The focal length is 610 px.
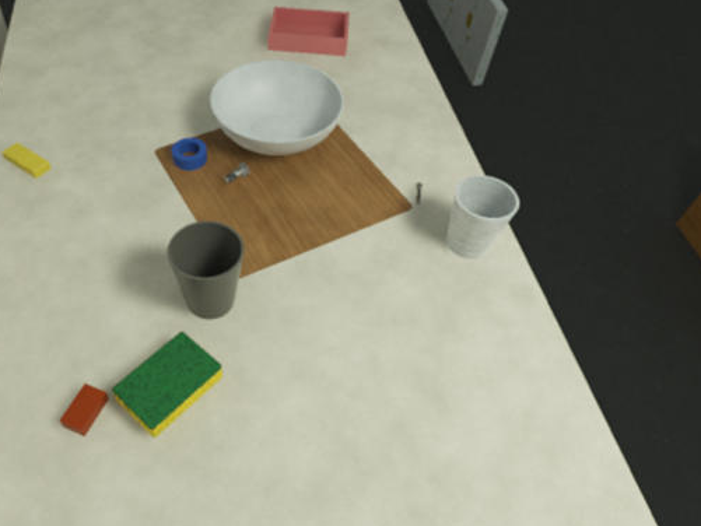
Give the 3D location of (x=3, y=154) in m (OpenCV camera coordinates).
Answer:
(-0.504, -0.159, 0.824)

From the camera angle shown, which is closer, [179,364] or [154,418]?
[154,418]

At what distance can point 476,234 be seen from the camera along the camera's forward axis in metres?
0.78

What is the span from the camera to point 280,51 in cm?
107.7

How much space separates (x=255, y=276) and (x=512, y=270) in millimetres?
332

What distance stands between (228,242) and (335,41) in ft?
1.74

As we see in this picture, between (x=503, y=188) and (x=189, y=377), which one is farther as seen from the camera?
(x=503, y=188)

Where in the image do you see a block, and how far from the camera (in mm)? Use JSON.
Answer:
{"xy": [84, 409], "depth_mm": 599}

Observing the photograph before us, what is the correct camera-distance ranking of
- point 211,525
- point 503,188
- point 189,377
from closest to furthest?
point 211,525 < point 189,377 < point 503,188

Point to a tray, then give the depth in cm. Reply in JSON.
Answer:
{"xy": [308, 25], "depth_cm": 113.2}

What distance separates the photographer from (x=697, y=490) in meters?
1.61

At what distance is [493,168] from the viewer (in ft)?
7.49

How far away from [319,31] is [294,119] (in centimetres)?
26.1

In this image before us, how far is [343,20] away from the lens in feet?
3.70

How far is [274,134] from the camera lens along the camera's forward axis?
928mm

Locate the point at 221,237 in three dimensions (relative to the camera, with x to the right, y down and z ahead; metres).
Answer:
(-0.150, -0.030, 0.691)

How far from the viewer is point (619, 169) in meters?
2.35

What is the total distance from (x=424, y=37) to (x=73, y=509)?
2625 millimetres

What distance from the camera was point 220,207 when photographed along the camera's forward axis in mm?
825

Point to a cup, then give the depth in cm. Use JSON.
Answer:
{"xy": [207, 259], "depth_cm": 71.7}
